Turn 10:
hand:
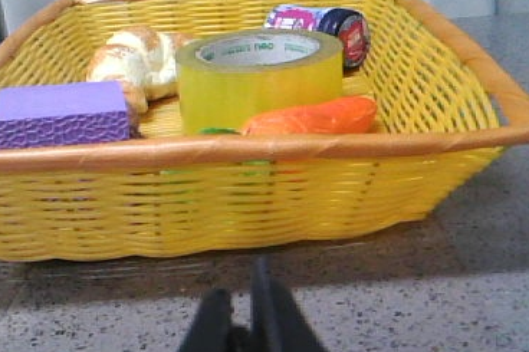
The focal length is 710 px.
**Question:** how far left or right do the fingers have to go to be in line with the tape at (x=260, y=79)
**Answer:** Right by 11 millimetres

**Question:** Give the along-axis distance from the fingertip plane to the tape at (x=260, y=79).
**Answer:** Roughly 306 millimetres

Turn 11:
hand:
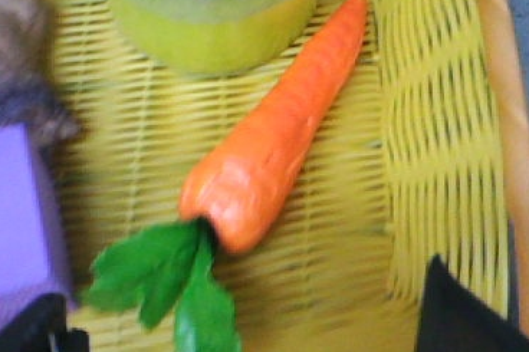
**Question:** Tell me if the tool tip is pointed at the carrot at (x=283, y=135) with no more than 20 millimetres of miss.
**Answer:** No

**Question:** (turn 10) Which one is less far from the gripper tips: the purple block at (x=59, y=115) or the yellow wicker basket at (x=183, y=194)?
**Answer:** The yellow wicker basket

